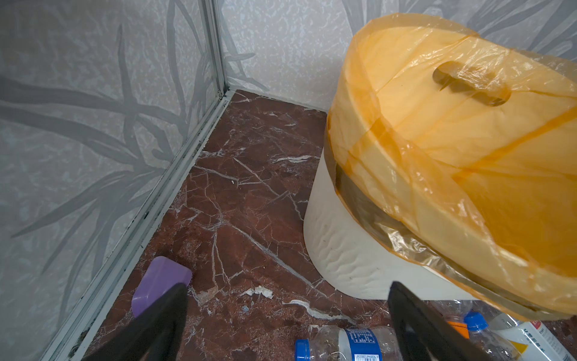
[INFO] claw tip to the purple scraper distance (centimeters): 30.7
